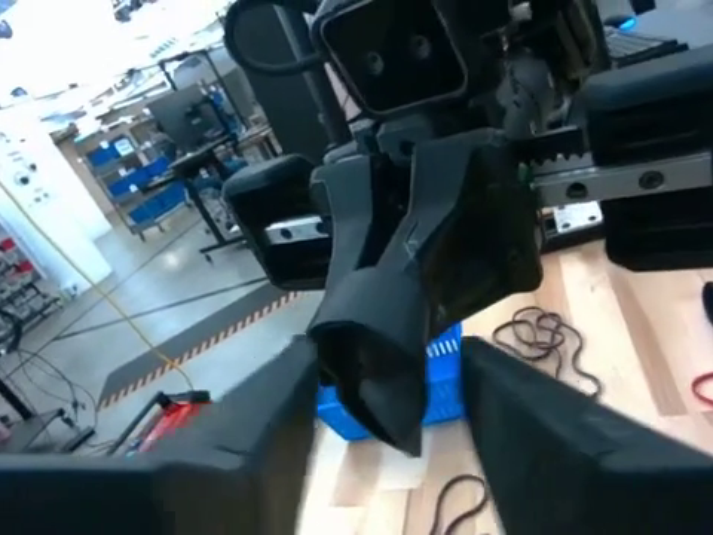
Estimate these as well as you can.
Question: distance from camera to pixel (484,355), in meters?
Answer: 0.094 m or so.

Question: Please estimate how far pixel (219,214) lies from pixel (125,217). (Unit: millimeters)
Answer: Around 1474 mm, point to point.

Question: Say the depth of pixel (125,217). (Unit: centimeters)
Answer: It's 571.6 cm away.

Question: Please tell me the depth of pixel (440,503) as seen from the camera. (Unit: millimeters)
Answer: 364 mm, roughly.

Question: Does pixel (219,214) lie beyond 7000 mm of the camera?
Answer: No

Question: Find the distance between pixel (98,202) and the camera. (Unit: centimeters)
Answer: It's 557.8 cm away.

